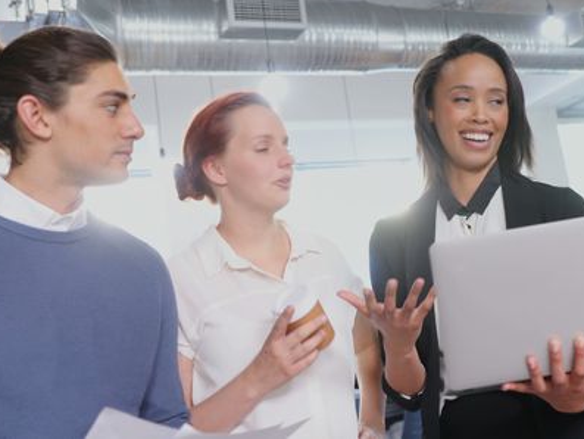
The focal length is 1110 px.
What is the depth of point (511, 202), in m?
1.851
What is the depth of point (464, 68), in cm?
192.7
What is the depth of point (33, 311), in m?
1.584
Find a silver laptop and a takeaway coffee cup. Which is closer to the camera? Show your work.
Silver laptop: pixel (565, 292), depth ≈ 152.5 cm
Takeaway coffee cup: pixel (305, 313), depth ≈ 168.7 cm
Compare the depths: 152.5 < 168.7
Closer: silver laptop
